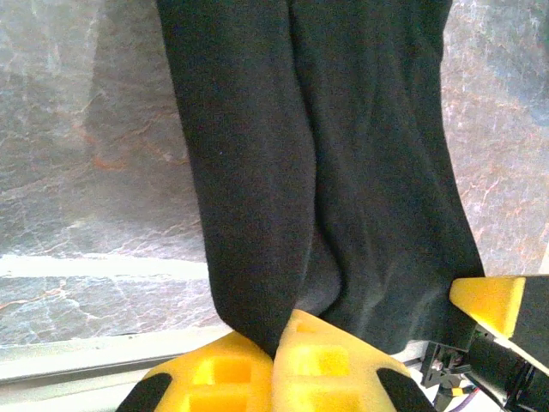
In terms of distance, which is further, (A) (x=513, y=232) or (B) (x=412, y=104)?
(A) (x=513, y=232)

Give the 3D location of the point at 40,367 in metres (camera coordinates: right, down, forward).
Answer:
(-0.105, 0.073, 0.153)

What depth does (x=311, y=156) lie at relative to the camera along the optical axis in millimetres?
187

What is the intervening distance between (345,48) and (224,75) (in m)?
0.098

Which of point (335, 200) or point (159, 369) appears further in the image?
point (335, 200)

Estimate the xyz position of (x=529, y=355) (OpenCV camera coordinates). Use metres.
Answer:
(0.138, 0.079, 0.178)

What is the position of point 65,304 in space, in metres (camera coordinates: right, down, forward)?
(-0.094, 0.045, 0.154)

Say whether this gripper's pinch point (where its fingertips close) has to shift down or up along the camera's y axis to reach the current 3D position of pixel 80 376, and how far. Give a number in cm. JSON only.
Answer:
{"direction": "down", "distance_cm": 4.9}

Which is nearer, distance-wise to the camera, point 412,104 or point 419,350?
point 412,104

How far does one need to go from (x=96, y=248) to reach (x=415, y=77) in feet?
0.787

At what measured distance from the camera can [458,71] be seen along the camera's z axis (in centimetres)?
30.0

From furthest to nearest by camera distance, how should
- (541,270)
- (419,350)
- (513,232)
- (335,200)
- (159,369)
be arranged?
(541,270) > (513,232) > (419,350) > (335,200) > (159,369)

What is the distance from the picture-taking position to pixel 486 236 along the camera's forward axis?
0.429 meters

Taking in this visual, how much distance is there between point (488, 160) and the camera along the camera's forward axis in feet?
1.245

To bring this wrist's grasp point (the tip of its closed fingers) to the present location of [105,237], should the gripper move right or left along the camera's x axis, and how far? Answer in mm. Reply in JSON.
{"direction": "left", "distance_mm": 78}

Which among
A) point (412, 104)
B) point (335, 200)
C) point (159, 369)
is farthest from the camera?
point (412, 104)

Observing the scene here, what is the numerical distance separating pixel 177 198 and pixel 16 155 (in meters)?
0.069

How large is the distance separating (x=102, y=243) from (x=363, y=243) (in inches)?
5.92

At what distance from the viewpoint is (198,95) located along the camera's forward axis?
14.4 cm

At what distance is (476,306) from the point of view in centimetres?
20.0

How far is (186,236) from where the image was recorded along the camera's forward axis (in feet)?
0.595

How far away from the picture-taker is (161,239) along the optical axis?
0.173 m

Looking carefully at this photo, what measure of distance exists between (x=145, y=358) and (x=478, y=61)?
1.211 feet

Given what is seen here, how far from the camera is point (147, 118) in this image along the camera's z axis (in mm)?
155

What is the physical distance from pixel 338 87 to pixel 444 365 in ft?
1.305

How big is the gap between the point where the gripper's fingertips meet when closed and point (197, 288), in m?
0.109

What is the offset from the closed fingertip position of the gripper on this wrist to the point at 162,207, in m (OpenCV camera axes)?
(-0.055, -0.034, 0.076)
